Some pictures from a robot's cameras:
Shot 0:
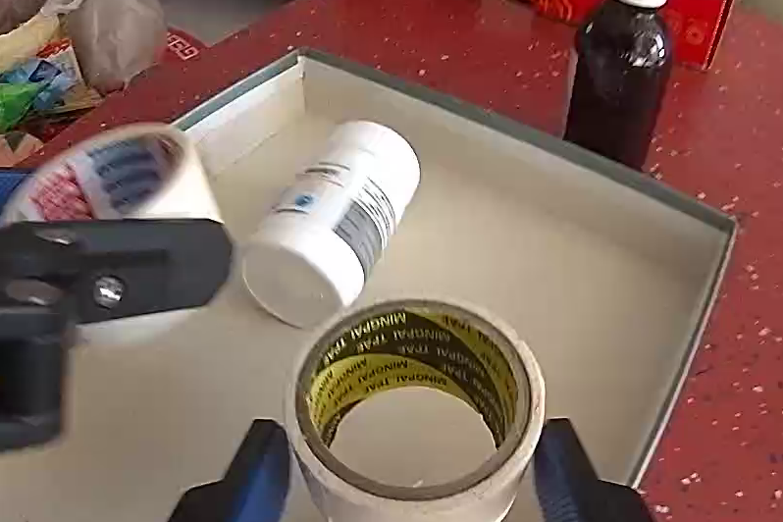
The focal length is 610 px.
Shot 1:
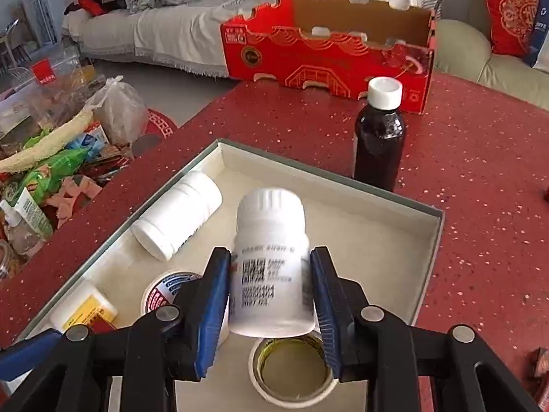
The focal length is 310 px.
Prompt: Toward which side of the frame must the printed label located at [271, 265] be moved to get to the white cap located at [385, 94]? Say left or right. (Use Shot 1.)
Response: right

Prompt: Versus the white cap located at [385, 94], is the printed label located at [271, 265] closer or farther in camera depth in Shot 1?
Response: closer

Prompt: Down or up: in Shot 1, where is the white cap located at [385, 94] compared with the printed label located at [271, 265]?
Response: up

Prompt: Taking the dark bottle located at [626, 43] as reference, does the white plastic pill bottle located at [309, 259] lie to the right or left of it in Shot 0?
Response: left

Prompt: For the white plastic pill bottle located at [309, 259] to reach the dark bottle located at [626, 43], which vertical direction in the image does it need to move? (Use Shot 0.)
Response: up

